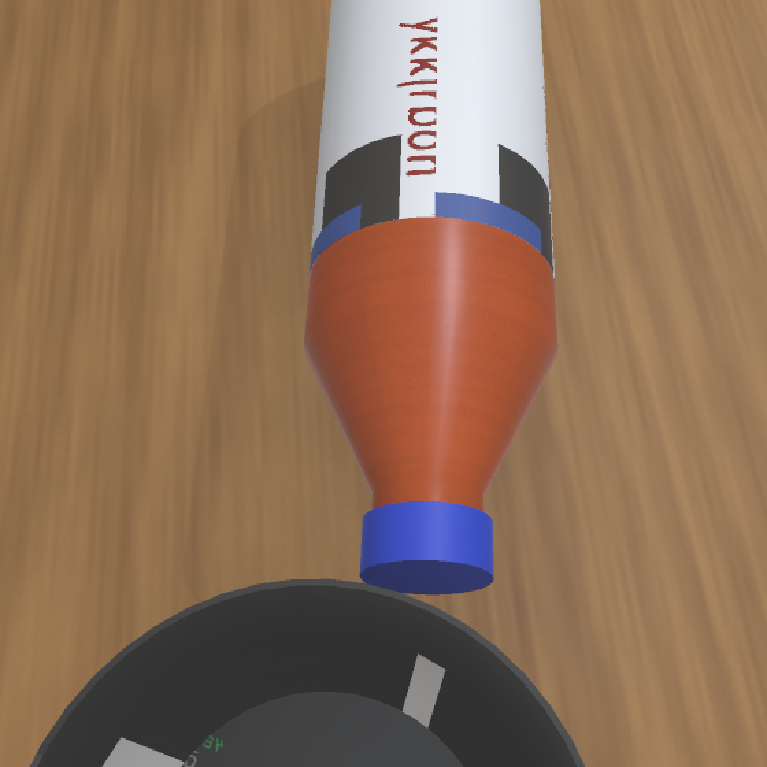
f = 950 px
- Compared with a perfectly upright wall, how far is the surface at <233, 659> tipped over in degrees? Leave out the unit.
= 20
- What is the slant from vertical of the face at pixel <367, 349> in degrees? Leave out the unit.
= 47
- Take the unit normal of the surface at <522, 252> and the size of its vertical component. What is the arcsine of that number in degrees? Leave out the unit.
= 49
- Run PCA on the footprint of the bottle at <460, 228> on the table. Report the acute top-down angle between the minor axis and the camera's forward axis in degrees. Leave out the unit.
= 88
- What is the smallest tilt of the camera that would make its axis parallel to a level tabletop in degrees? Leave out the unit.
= 64
